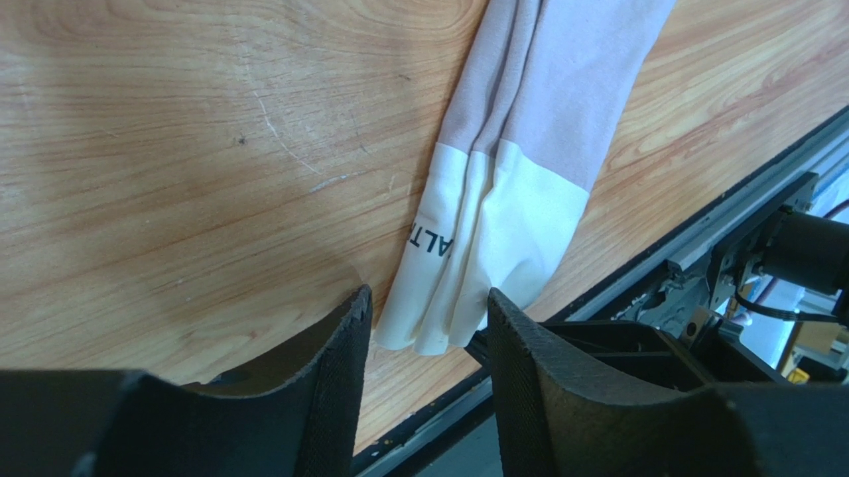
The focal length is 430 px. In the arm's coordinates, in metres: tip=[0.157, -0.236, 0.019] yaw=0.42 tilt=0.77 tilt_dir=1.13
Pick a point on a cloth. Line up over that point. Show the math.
Cloth: pixel (558, 52)
Where the gripper would land: (419, 290)
Offset right in the picture ≈ 0.059 m
Offset up in the picture ≈ 0.079 m
Picture right, in the arm's axes = (cos(yaw), sin(yaw)) = (cos(0.42), sin(0.42)) = (0.913, 0.408)
Picture up, in the arm's axes = (-sin(yaw), cos(yaw)) = (-0.408, 0.913)
Move = offset right * picture right + offset up * picture up = 0.059 * (0.913, 0.408) + 0.079 * (-0.408, 0.913) = (0.022, 0.096) m
New position = tip + move = (0.157, -0.236) + (0.022, 0.096) = (0.179, -0.140) m
Distance to move = sqrt(0.022^2 + 0.096^2) = 0.098 m
Lined up before the move (within 0.02 m)? 0.098 >= 0.02, so no
